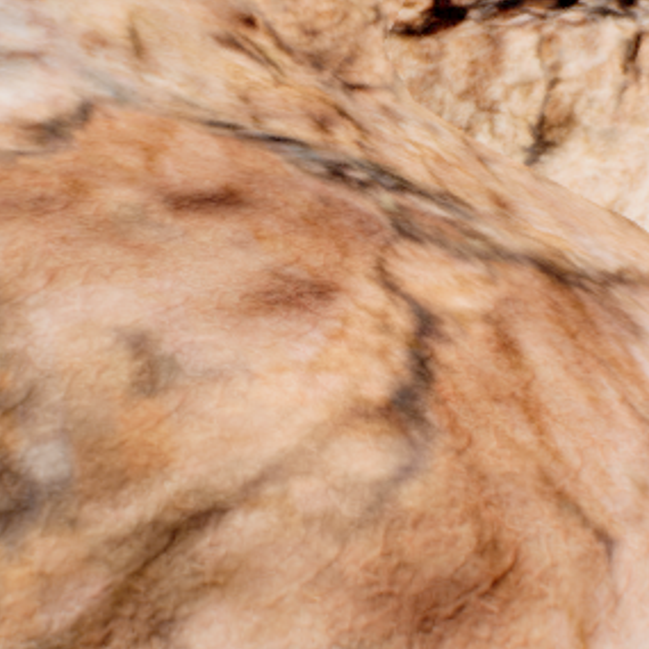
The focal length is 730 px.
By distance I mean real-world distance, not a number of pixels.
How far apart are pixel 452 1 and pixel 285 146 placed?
2.80m

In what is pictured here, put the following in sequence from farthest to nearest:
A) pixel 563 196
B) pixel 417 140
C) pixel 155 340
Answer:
1. pixel 563 196
2. pixel 417 140
3. pixel 155 340

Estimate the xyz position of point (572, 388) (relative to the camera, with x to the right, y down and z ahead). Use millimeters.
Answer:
(920, 225, 2689)

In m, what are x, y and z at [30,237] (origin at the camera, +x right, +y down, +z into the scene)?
(-0.96, -0.29, 2.41)

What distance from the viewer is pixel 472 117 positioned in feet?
16.8

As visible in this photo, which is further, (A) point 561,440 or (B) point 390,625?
(A) point 561,440

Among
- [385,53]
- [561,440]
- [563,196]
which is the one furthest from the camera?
[385,53]

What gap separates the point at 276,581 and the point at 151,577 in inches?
12.8

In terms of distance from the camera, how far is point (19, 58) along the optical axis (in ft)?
11.0

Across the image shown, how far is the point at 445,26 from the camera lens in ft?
17.5

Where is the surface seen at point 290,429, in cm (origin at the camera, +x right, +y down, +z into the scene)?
(-9, 29, 211)

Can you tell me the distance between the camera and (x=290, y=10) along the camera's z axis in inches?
208

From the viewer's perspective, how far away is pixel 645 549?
218 cm

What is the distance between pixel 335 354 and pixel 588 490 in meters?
0.88

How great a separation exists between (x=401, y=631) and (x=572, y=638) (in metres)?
0.46

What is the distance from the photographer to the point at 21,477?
81.4 inches

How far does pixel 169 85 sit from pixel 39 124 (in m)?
0.95

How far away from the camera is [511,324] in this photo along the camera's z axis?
2893 mm

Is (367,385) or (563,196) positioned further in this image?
(563,196)

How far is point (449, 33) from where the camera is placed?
5.27 meters

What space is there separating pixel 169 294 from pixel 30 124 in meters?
1.22

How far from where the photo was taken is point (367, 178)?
3556 millimetres

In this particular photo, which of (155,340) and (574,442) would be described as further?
(574,442)
